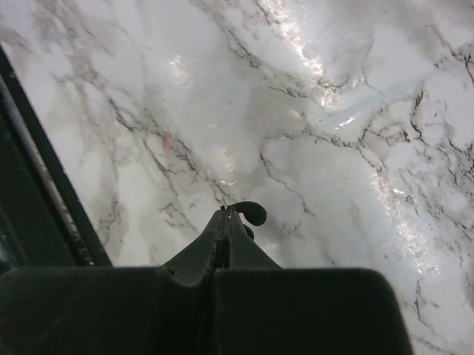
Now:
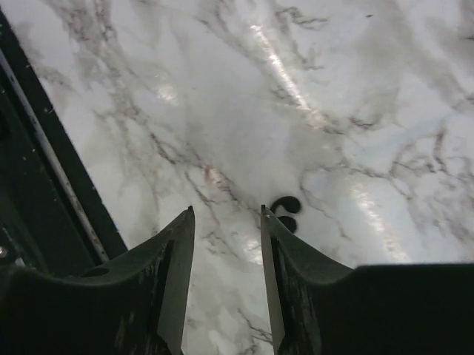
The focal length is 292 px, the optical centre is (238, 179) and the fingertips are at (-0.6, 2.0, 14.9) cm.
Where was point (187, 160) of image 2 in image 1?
[145, 127]
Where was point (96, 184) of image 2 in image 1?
[58, 152]
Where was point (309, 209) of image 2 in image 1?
[269, 180]
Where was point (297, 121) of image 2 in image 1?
[258, 83]
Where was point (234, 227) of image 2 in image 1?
[192, 199]
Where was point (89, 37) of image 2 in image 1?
out of view
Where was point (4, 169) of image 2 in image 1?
out of view
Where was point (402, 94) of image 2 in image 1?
[375, 50]
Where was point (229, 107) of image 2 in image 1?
[187, 69]
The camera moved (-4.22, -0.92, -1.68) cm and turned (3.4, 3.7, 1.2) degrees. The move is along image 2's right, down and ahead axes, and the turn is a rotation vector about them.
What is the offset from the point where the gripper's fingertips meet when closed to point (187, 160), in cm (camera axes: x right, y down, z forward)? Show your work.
In image 1: (145, 127)
Lens distortion: small
Corrected for the turn = (145, 127) rotated by (-3.4, -3.7, -1.2) degrees = (124, 146)
Parallax in x = 124 − 187 = -63 px
Pixels from centre = 124 − 238 = -114 px
Depth = (focal length × move right − pixels from centre × move ahead) ÷ parallax = (292 × (-4.22) − (-114) × (-1.68)) ÷ (-63) = (-1232.24 − 191.52) ÷ (-63) = -1423.76 ÷ (-63) = 22.6 cm
Right of the camera = (x − centre x) × depth ÷ focal length = (187 − 238) × 22.6 ÷ 292 = -3.9 cm
Down from the camera = (y − centre y) × depth ÷ focal length = (160 − 179) × 22.6 ÷ 292 = -1.5 cm
Offset = (right, down, depth) − fingertips = (-3.9, -1.5, 22.6) − (-0.6, 2.0, 14.9) = (-3.3, -3.5, 7.7) cm
Between the fingers? no
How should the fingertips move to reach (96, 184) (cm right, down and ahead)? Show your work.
In image 1: (58, 152)
Lens distortion: small
Corrected for the turn = (58, 152) rotated by (-3.4, -3.7, -1.2) degrees = (31, 173)
Parallax in x = 31 − 96 = -65 px
Pixels from centre = 31 − 238 = -207 px
Depth = (focal length × move right − pixels from centre × move ahead) ÷ parallax = (292 × (-4.22) − (-207) × (-1.68)) ÷ (-65) = (-1232.24 − 347.76) ÷ (-65) = -1580 ÷ (-65) = 24.3 cm
Right of the camera ≈ -12.0 cm
Down from the camera ≈ 0.5 cm
Offset = (right, down, depth) − fingertips = (-12.0, 0.5, 24.3) − (-0.6, 2.0, 14.9) = (-11.4, -1.5, 9.4) cm
Between the fingers? no
